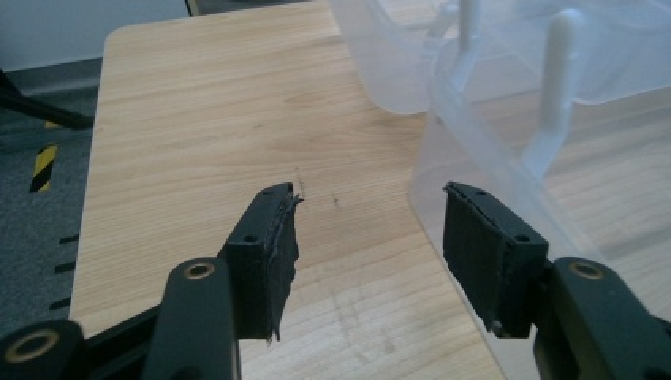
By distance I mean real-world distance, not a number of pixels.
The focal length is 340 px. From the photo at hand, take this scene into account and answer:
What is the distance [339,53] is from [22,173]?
114.0cm

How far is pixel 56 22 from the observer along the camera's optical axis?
3.681ft

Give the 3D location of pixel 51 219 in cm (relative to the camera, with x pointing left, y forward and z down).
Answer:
(76.4, 91.3, 8.0)

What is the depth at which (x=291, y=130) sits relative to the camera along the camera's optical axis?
287 millimetres

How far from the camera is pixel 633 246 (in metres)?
0.225

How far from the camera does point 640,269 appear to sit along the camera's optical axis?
8.48 inches

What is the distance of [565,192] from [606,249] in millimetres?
47

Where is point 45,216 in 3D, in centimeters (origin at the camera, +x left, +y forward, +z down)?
(78.7, 92.0, 7.2)

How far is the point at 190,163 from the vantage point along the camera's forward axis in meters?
0.264

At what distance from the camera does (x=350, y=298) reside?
20.3 centimetres

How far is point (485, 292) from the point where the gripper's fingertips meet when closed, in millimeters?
45

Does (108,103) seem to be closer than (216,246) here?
No

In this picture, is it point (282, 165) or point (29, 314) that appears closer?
point (282, 165)

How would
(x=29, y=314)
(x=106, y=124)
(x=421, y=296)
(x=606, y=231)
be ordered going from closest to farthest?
(x=421, y=296) < (x=606, y=231) < (x=106, y=124) < (x=29, y=314)

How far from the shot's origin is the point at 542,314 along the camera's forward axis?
0.071 metres

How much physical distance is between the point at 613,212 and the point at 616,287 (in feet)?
0.758

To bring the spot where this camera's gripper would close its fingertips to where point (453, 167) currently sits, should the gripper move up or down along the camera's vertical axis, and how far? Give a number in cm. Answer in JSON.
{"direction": "up", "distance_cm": 1.9}

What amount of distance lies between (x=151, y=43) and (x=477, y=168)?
363 mm

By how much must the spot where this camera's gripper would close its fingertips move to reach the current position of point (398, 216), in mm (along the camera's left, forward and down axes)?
(-33, 125, 11)

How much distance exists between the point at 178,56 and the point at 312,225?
24.6 centimetres

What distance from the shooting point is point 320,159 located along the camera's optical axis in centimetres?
26.9

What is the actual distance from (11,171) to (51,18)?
514 millimetres

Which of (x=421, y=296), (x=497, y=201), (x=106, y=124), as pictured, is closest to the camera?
(x=497, y=201)

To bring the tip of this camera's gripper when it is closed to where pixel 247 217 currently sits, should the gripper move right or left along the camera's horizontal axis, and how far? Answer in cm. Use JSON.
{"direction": "left", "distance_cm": 3.1}

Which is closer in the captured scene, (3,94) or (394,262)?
(394,262)

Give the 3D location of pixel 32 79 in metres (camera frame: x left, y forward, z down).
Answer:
(1.085, 1.218, -0.391)

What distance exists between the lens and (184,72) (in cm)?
33.4
